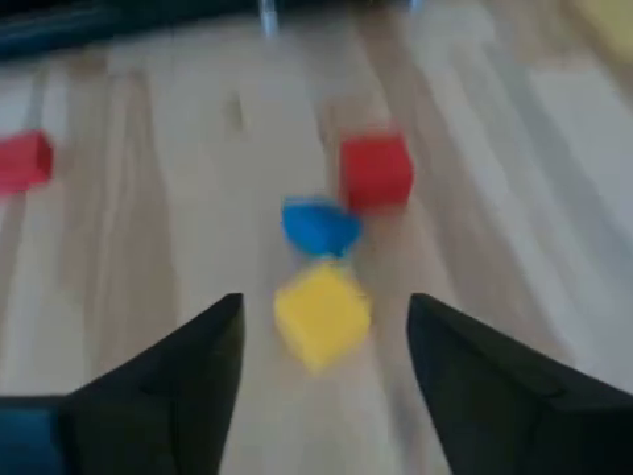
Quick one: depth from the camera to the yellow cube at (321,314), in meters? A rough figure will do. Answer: 0.17m
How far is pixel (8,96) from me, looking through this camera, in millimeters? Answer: 286mm
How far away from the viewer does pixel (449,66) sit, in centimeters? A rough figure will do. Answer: 28cm
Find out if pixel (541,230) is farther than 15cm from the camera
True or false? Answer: true
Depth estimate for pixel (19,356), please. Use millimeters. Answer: 195mm
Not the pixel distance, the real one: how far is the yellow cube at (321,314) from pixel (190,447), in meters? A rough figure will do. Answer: 0.11m
